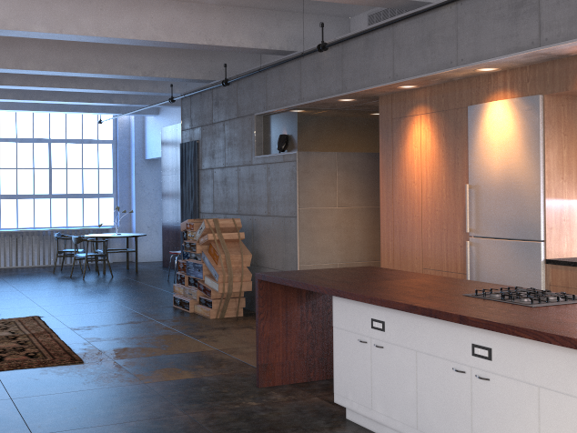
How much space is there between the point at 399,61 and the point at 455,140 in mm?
954

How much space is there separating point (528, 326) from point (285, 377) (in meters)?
3.26

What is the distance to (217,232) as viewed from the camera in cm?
1059

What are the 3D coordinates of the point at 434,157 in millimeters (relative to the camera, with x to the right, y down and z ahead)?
(1487, -599, 8212)

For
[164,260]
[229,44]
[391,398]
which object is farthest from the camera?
[164,260]

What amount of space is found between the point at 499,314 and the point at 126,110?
1485 centimetres

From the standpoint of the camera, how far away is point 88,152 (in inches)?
767

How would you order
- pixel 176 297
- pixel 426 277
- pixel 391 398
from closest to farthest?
pixel 391 398
pixel 426 277
pixel 176 297

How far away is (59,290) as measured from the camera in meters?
13.9

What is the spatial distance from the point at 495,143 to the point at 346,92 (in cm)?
208

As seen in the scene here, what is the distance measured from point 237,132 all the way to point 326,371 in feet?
17.3

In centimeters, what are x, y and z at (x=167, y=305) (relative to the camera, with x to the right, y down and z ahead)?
(-178, 131, 1191)

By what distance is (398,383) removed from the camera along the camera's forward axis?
514cm

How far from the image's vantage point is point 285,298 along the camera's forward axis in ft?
22.6

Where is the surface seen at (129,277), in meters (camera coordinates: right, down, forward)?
(-3.13, 1.21, 15.88)

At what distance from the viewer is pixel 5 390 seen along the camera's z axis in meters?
6.78

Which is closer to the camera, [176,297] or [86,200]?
[176,297]

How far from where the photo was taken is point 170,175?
1765 cm

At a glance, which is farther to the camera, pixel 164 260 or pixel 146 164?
pixel 146 164

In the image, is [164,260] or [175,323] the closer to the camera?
[175,323]

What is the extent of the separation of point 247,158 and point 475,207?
444 centimetres

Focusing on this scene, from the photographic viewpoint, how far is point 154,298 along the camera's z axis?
41.5 feet

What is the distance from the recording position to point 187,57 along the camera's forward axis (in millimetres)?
12684
